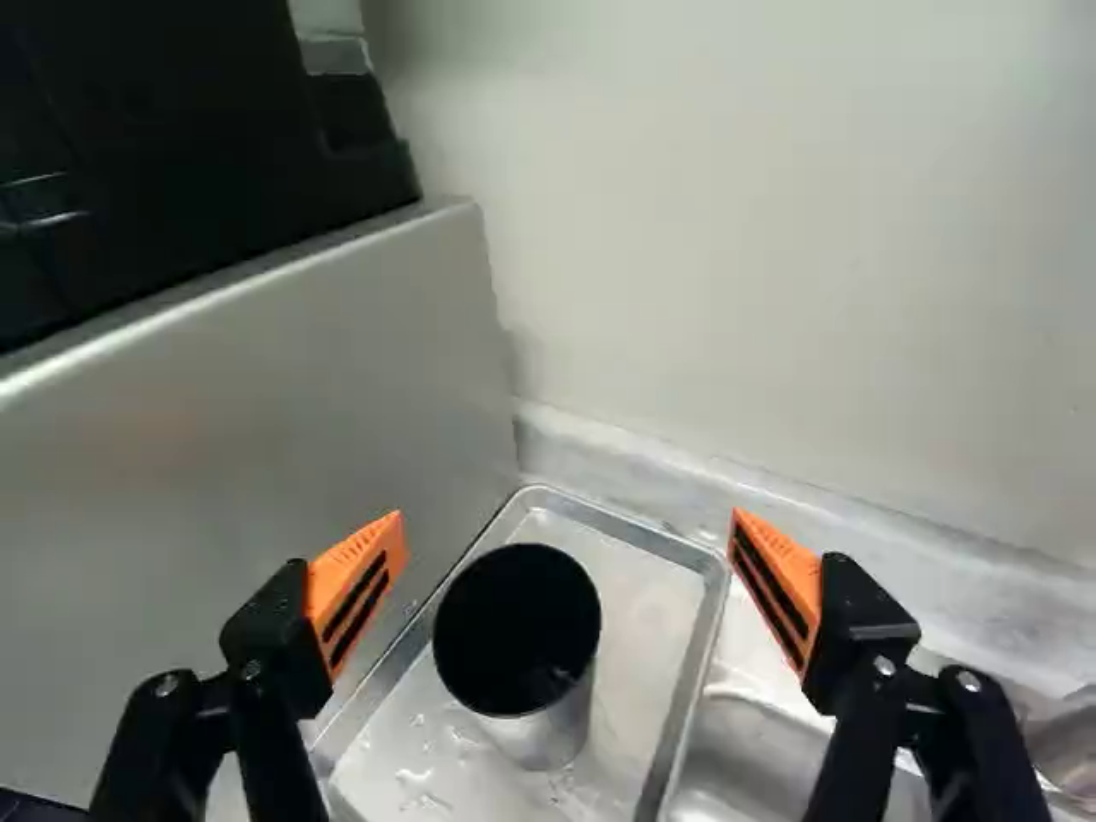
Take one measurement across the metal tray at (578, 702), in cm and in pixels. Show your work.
True size ≈ 23.7 cm
Edges: (399, 637), (683, 740)
Apparent size = √((683 - 399)² + (740 - 637)²) = 302 px
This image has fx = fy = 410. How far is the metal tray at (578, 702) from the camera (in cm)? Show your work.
Distance = focal length · true size / apparent size = 410 · 23.7 / 302 = 32.2 cm
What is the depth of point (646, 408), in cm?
40.7
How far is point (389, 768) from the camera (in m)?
0.299
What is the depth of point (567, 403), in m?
0.454
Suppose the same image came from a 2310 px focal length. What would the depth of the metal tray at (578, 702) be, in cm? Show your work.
Distance = focal length · true size / apparent size = 2310 · 23.7 / 302 = 181.3 cm
